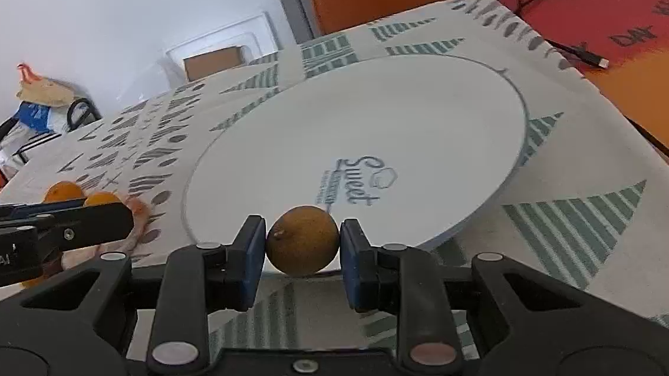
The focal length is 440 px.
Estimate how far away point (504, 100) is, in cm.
23.2
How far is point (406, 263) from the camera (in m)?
0.091
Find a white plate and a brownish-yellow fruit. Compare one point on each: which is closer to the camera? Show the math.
White plate: at (405, 145), depth: about 27.8 cm
Brownish-yellow fruit: at (304, 236), depth: about 12.8 cm
Compare the depths: 12.8 < 27.8
Closer: brownish-yellow fruit
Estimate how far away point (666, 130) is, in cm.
20.4
